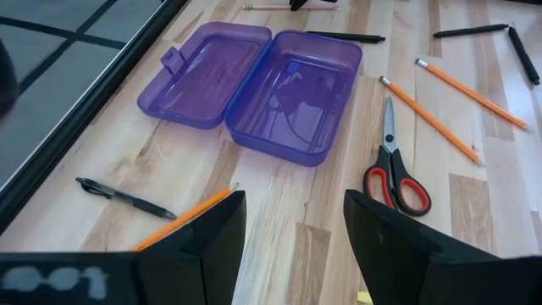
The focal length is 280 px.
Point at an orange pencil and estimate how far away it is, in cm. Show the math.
Pixel: (394, 88)
Opposite edges: (380, 77), (483, 164)
Size in pixels = √((483 - 380)² + (164 - 77)²) = 135 px
Real size ≈ 18.5 cm
Depth = focal length · real size / size in pixels = 280 · 18.5 / 135 = 38.4 cm
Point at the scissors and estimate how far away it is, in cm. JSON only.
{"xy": [388, 166], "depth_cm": 34.2}
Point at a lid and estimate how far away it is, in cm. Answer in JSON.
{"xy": [185, 97], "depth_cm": 41.2}
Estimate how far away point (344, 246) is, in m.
0.298
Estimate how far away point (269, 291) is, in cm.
27.5
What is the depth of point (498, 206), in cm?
32.2
